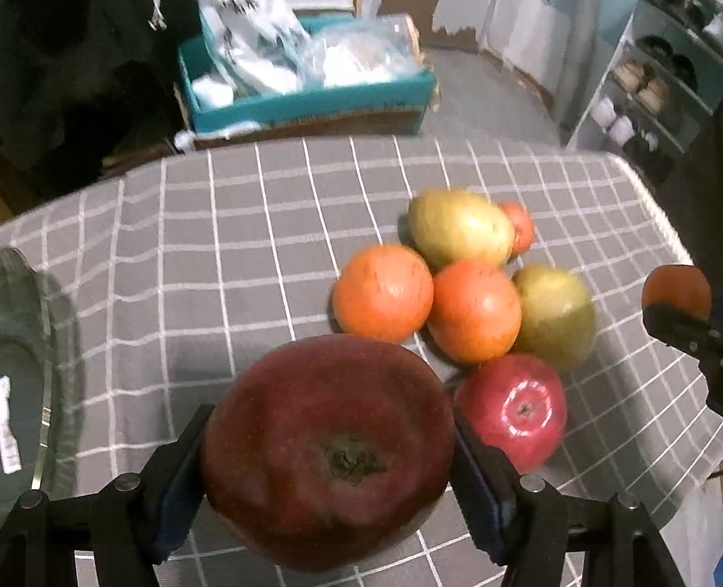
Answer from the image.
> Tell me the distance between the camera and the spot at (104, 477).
The depth is 14.1 centimeters.
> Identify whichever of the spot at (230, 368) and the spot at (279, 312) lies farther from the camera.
The spot at (279, 312) is further.
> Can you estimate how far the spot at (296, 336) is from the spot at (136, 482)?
approx 16.2 centimeters
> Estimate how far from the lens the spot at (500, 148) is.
The camera is 34.0 centimeters from the spot at (500, 148).
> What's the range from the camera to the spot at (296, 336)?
Estimated at 22.4 centimeters.
